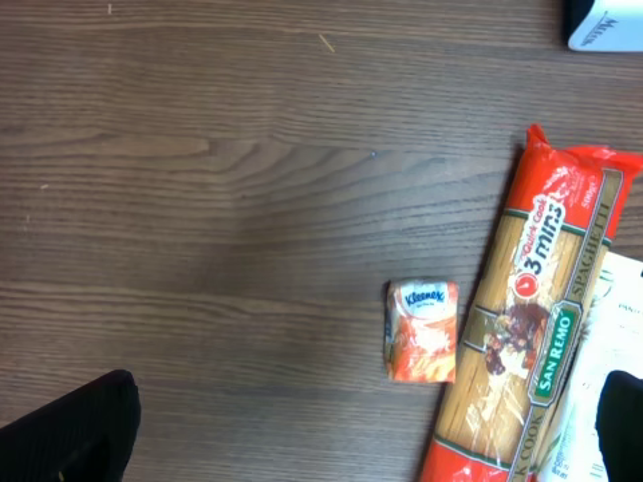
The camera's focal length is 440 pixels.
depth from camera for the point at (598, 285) Its depth is about 12.4 in.
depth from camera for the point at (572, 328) Its depth is about 12.0 in.
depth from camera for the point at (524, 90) Its depth is about 13.2 in.
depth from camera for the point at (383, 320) Its depth is about 13.7 in.
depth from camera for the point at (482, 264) Its depth is about 13.4 in.
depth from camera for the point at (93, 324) Its depth is about 14.4 in.
